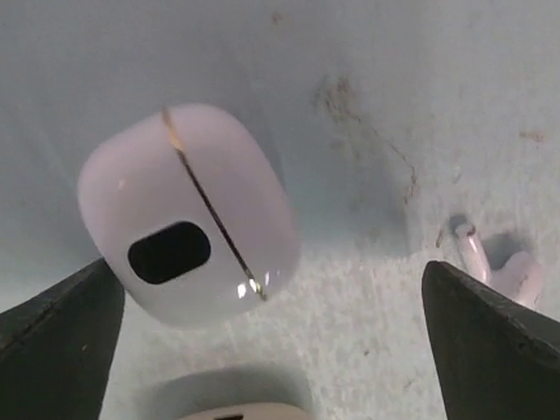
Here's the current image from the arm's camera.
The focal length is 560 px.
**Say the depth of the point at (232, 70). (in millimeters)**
135 millimeters

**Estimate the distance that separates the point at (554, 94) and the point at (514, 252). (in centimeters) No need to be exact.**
5 centimeters

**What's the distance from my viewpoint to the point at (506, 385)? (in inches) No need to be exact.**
4 inches

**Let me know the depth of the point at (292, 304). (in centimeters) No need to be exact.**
16 centimeters

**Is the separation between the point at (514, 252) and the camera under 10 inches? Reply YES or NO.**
YES

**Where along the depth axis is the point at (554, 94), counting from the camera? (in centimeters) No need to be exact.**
15 centimeters

